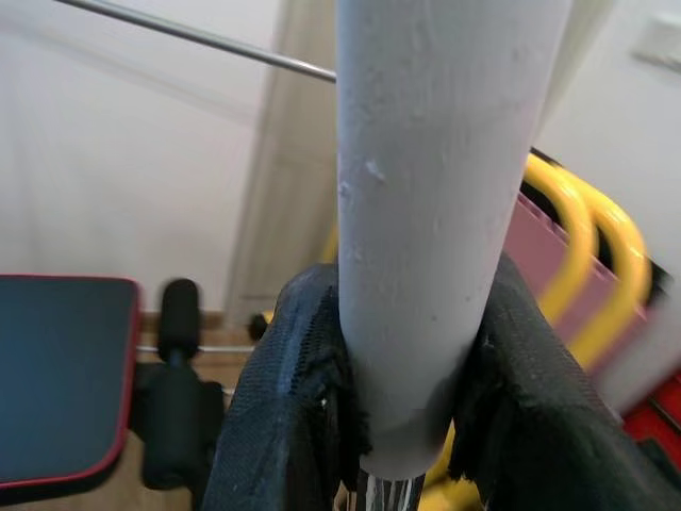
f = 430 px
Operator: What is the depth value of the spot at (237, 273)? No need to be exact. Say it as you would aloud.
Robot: ninety-nine centimetres
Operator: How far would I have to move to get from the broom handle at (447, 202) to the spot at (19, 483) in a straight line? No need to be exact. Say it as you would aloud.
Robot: fifty-one centimetres
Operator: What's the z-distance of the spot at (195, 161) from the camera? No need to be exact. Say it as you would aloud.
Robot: eighty-three centimetres
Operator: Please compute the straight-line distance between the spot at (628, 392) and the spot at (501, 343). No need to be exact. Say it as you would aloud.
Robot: ninety-six centimetres
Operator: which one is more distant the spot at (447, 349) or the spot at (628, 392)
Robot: the spot at (628, 392)
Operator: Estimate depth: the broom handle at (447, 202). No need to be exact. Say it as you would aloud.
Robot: six centimetres
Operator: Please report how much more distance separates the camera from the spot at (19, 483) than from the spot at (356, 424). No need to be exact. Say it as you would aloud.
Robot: thirty-two centimetres
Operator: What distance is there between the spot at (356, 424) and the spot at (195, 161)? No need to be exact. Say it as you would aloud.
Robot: eighty-three centimetres
